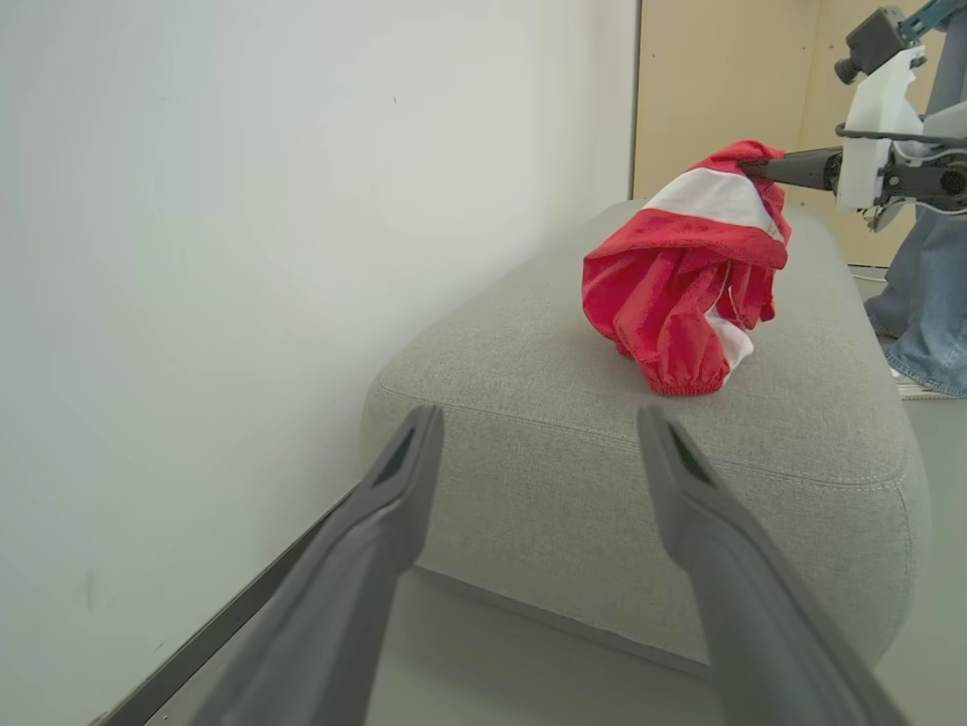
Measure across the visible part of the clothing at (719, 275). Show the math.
True span ≈ 15.5 cm
Edge pixels: (652, 199), (759, 321)
Apparent span = sqrt((759 - 652)^2 + (321 - 199)^2) = 162 px
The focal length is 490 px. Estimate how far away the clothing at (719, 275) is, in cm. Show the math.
Distance from the camera = focal length * true span / apparent span = 490 * 15.5 / 162 = 46.9 cm
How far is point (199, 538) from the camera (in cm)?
60.5
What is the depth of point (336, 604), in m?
0.06
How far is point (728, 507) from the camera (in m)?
0.07
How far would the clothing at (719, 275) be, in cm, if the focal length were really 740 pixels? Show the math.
Distance from the camera = focal length * true span / apparent span = 740 * 15.5 / 162 = 70.8 cm
